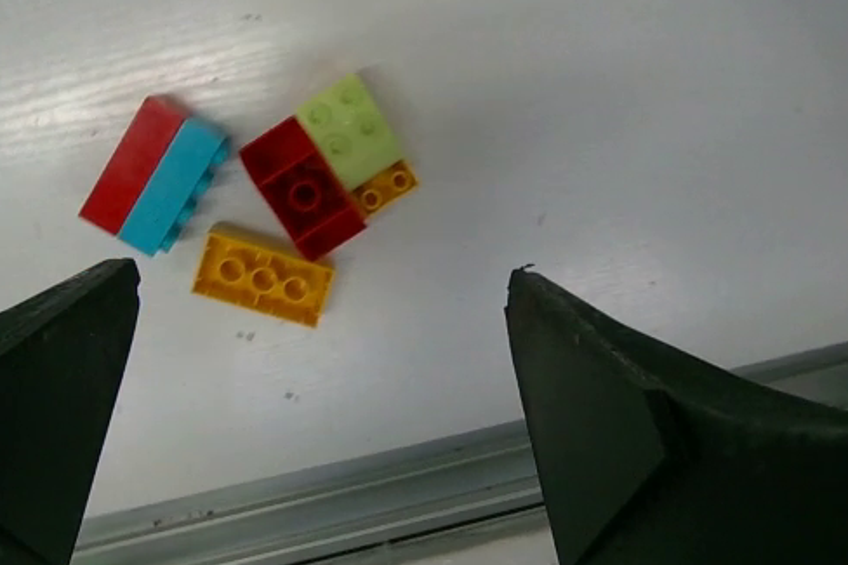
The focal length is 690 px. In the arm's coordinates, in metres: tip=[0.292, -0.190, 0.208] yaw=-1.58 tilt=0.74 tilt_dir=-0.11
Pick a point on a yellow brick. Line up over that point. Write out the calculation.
Yellow brick: at (247, 272)
Where the gripper would land: (301, 190)
Gap right in the image ≈ -0.026 m
Gap up in the image ≈ -0.043 m
Image right, in the arm's axes = (cos(yaw), sin(yaw)) = (cos(-1.58), sin(-1.58)) = (-0.009, -1.000)
Image up, in the arm's axes = (-sin(yaw), cos(yaw)) = (1.000, -0.009)
Move = gap right · image right + gap up · image up = -0.026 · (-0.009, -1.000) + (-0.043) · (1.000, -0.009) = (-0.043, 0.026) m
Goal = tip + move = (0.292, -0.190) + (-0.043, 0.026) = (0.249, -0.164) m
Length of the move = √((-0.043)² + 0.026²) = 0.050 m
Lined up before moving (within 0.02 m)? 0.050 ≥ 0.02, so no
